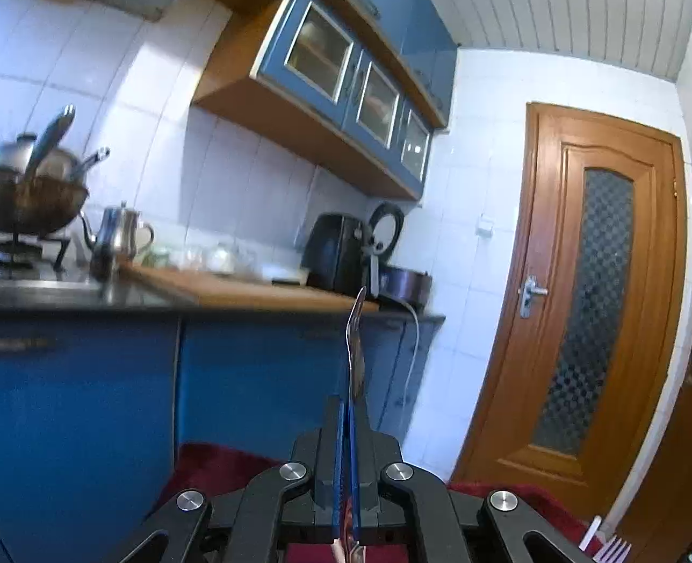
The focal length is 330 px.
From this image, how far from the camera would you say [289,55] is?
0.741 metres

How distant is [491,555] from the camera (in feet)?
0.158

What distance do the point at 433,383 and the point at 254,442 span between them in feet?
3.450

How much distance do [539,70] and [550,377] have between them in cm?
156.9

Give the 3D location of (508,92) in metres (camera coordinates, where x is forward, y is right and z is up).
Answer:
(1.386, 0.835, 1.019)

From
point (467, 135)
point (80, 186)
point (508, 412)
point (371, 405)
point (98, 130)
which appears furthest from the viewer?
point (467, 135)

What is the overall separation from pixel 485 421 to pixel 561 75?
5.974ft

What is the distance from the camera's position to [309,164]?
1335 mm

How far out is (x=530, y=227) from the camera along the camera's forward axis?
1292 mm

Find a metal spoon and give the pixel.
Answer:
(355, 338)

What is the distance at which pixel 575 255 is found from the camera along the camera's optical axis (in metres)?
1.172

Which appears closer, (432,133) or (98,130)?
(98,130)

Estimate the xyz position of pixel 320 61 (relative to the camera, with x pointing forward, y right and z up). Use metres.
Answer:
(0.852, -0.078, 0.676)

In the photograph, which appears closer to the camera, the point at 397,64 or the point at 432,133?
the point at 397,64

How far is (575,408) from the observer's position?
1.101 m

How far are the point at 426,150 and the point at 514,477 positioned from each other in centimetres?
161.9

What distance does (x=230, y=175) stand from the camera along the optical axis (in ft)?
3.403

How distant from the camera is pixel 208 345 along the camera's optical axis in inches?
19.84
